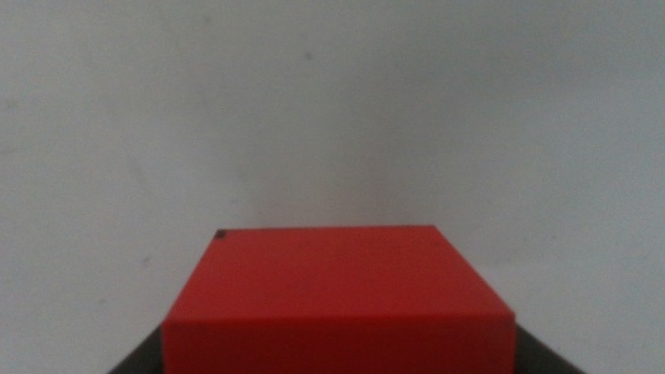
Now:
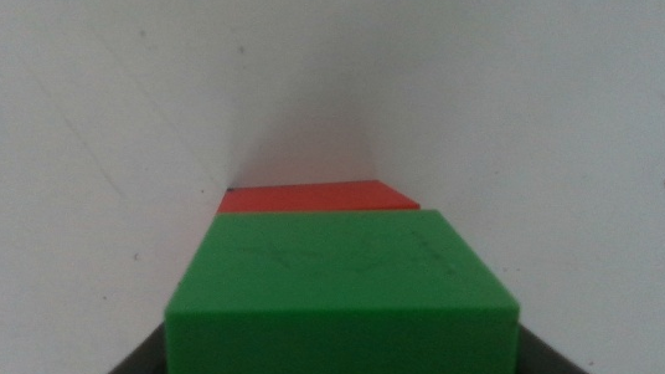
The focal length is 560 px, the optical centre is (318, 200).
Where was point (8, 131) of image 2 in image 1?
[37, 101]
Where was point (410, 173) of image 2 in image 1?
[453, 222]
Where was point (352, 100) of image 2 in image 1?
[408, 134]
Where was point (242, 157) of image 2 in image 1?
[281, 173]
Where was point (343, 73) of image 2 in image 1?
[402, 105]
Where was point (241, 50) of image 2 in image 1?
[301, 62]
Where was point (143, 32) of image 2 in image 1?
[203, 25]
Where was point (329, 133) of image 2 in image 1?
[377, 165]
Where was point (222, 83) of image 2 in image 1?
[275, 93]
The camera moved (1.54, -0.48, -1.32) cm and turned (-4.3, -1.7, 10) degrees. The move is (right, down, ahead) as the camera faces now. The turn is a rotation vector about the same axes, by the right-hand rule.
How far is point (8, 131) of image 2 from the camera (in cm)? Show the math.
Match in image 1: (37, 101)
Lens distortion: small
With the camera's turn undone = (37, 101) rotated by (4.3, 1.7, -10) degrees = (38, 108)
Shift in x = 38 - 8 = 30 px
Pixels from centre = 38 - 318 = -280 px
Depth = (focal length * move right - pixels from centre * move ahead) / shift = (560 * 1.54 - (-280) * (-1.32)) / 30 = (862.4 - 369.6) / 30 = 492.8 / 30 = 16.4 cm
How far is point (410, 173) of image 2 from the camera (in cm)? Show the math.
Match in image 1: (453, 222)
Lens distortion: small
With the camera's turn undone = (453, 222) rotated by (4.3, 1.7, -10) degrees = (469, 155)
Shift in x = 469 - 410 = 59 px
Pixels from centre = 469 - 318 = 151 px
Depth = (focal length * move right - pixels from centre * move ahead) / shift = (560 * 1.54 - 151 * (-1.32)) / 59 = (862.4 - (-199.32)) / 59 = 1061.72 / 59 = 18.0 cm
